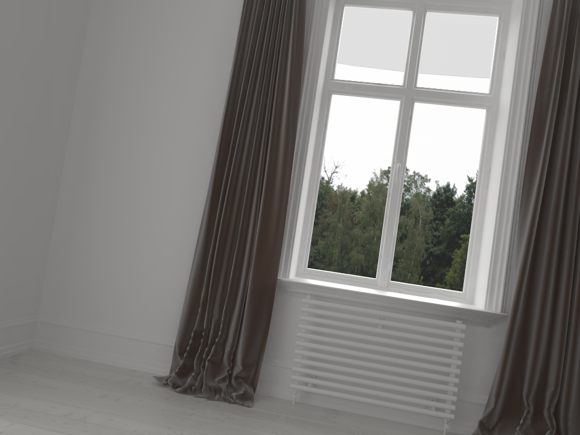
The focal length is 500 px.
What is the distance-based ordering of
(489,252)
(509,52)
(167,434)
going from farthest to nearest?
(509,52)
(489,252)
(167,434)

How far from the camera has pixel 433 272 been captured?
125 inches

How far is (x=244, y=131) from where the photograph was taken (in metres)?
2.93

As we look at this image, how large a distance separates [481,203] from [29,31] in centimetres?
280

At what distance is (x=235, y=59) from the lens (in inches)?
116

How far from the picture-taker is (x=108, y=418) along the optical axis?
7.31 ft

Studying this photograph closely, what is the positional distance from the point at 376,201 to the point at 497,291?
915 millimetres

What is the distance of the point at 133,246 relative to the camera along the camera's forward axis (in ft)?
10.2

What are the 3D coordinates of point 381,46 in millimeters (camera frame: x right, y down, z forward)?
(605, -1133, 3321)

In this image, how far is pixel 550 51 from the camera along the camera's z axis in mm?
2723

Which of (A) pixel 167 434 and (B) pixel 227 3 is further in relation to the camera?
(B) pixel 227 3

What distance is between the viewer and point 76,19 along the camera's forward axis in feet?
10.3

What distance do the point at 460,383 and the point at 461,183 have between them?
3.97 feet

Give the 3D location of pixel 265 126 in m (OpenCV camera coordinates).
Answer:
(-0.14, -0.52, 2.88)

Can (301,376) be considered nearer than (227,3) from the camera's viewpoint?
Yes

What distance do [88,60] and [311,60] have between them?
1.45 metres

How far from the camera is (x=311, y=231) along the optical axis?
129 inches

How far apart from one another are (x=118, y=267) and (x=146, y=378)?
0.70 m

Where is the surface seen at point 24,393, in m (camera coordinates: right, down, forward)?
(-1.26, 0.83, 2.38)

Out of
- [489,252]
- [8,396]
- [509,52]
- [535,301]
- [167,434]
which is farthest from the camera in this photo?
[509,52]

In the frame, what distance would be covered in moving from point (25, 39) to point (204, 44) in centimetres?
100

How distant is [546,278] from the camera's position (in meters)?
2.57
